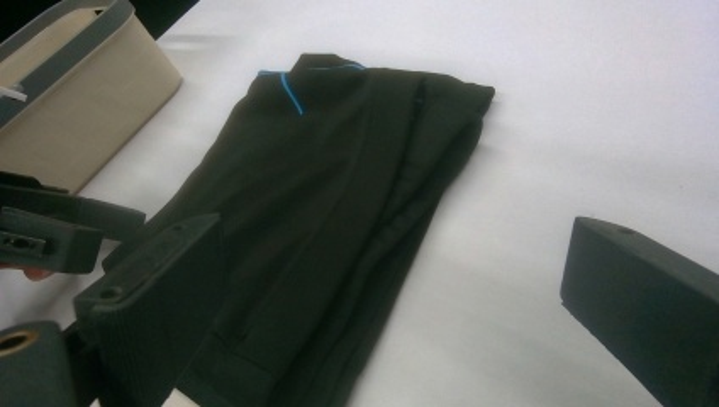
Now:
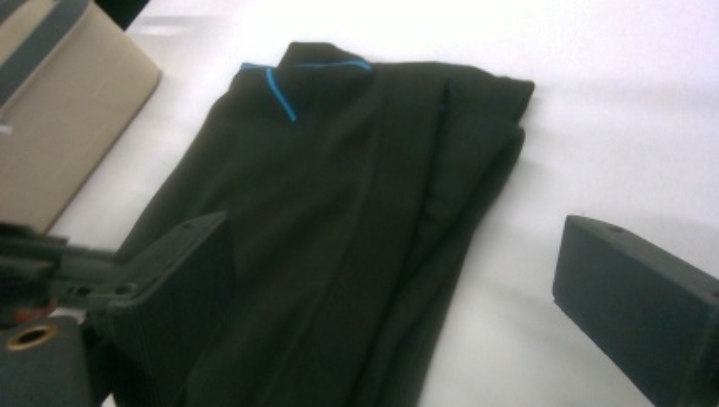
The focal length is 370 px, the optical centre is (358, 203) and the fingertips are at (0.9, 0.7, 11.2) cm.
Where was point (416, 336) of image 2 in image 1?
[386, 276]
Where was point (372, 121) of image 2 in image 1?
[362, 111]
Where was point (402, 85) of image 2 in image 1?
[388, 82]
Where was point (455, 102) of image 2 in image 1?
[429, 97]
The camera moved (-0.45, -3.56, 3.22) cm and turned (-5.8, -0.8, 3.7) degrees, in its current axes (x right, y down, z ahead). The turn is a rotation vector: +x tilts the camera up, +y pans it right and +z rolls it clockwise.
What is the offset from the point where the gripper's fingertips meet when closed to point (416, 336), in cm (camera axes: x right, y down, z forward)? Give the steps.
Same point in image 1: (386, 276)
Lens distortion: small
With the camera's turn undone = (386, 276) rotated by (5.8, 0.8, -3.7) degrees = (394, 236)
Parallax in y = 236 − 336 = -100 px
Pixels from centre = 236 − 203 = 33 px
Depth = (focal length × move down − pixels from centre × move ahead) / parallax = (370 × (-3.56) − 33 × 3.22) / (-100) = (-1317.2 − 106.26) / (-100) = -1423.46 / (-100) = 14.2 cm
Right of the camera = (x − centre x) × depth / focal length = (416 − 358) × 14.2 / 370 = 2.2 cm
Down from the camera = (y − centre y) × depth / focal length = (336 − 203) × 14.2 / 370 = 5.1 cm
From the fingertips = (right, down, depth) − fingertips = (2.2, 5.1, 14.2) − (0.9, 0.7, 11.2) = (1.3, 4.4, 3.0) cm
Between the fingers? no
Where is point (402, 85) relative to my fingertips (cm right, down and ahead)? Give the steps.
Same point in image 1: (388, 82)
Lens distortion: small
With the camera's turn undone = (388, 82) rotated by (5.8, 0.8, -3.7) degrees = (385, 37)
Parallax in y = 37 − 85 = -48 px
Pixels from centre = 37 − 203 = -166 px
Depth = (focal length × move down − pixels from centre × move ahead) / parallax = (370 × (-3.56) − (-166) × 3.22) / (-48) = (-1317.2 − (-534.52)) / (-48) = -782.68 / (-48) = 16.3 cm
Right of the camera = (x − centre x) × depth / focal length = (402 − 358) × 16.3 / 370 = 1.9 cm
Down from the camera = (y − centre y) × depth / focal length = (85 − 203) × 16.3 / 370 = -5.2 cm
From the fingertips = (right, down, depth) − fingertips = (1.9, -5.2, 16.3) − (0.9, 0.7, 11.2) = (1.0, -5.9, 5.1) cm
Between the fingers? no
